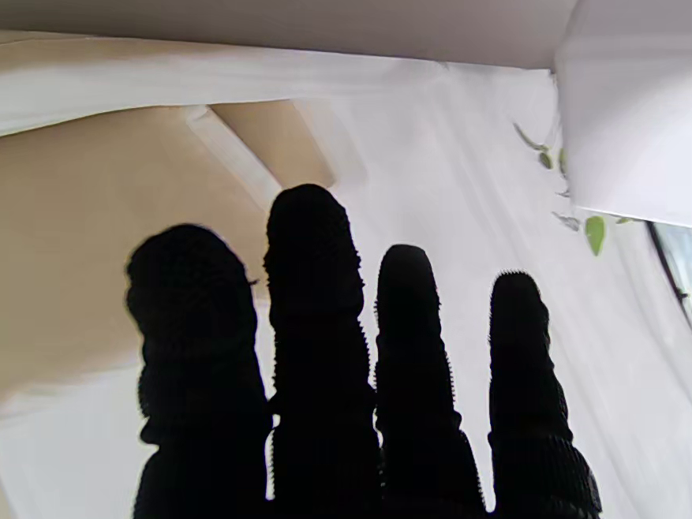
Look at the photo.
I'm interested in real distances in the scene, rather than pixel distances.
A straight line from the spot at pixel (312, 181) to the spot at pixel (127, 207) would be 18.3 cm long.
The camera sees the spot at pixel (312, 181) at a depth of 48.5 cm.
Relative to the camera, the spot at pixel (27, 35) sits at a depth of 38.4 cm.
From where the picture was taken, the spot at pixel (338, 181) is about 50.2 cm away.
